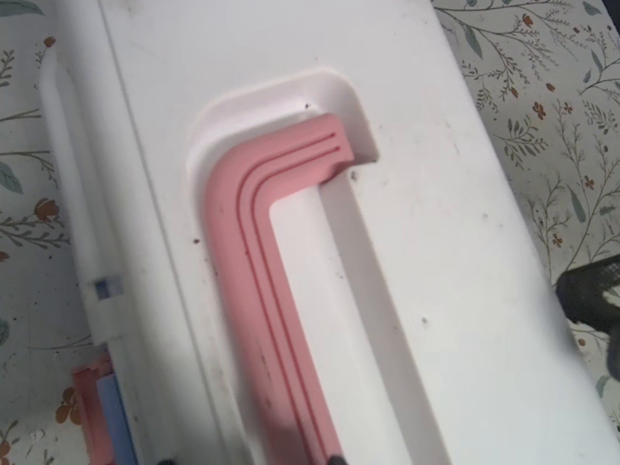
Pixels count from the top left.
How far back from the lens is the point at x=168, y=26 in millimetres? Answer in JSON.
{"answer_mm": 108}
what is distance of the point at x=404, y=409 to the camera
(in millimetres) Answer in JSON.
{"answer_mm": 117}
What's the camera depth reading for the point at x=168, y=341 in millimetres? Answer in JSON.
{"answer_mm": 87}
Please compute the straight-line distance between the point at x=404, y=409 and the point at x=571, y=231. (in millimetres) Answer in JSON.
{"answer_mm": 347}
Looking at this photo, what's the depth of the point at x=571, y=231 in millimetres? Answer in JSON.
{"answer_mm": 397}
